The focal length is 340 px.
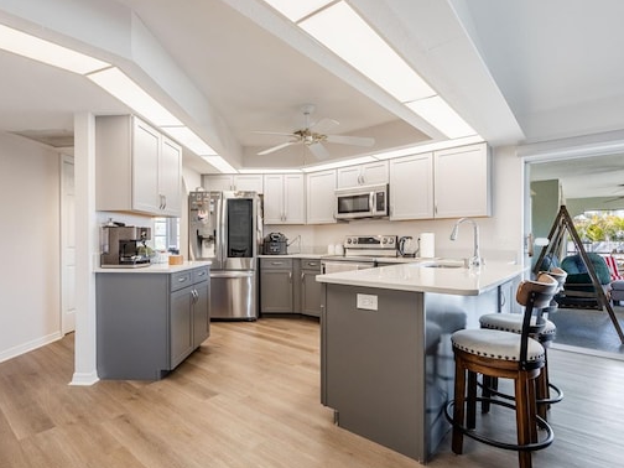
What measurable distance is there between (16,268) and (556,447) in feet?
15.2

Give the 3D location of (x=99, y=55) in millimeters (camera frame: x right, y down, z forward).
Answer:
(-1205, -1010, 1873)

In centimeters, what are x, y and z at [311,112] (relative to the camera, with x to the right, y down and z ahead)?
(-2, -136, 385)

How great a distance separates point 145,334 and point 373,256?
2989 millimetres

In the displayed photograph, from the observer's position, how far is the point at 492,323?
7.42 feet

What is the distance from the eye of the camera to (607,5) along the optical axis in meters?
2.30

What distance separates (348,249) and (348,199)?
2.31 ft

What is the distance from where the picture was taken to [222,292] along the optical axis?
4.70 m

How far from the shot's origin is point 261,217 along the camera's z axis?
17.0ft

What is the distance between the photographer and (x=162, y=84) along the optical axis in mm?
2385

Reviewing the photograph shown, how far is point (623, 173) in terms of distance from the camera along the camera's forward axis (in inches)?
147

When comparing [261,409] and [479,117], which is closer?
[261,409]

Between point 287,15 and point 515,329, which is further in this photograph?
point 515,329

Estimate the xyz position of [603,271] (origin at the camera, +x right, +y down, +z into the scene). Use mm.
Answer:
(3073, 407, 3829)

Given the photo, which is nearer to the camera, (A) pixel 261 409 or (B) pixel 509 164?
(A) pixel 261 409

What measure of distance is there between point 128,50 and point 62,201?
9.11 ft

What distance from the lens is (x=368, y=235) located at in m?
4.97

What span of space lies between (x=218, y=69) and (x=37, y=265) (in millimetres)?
2893

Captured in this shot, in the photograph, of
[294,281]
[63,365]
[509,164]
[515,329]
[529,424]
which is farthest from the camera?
[294,281]

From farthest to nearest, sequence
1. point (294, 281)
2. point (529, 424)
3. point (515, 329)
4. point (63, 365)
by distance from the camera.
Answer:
1. point (294, 281)
2. point (63, 365)
3. point (515, 329)
4. point (529, 424)

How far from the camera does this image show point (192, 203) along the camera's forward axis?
473 cm

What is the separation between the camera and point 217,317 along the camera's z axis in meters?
4.69

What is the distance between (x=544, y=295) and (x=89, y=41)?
2.61m
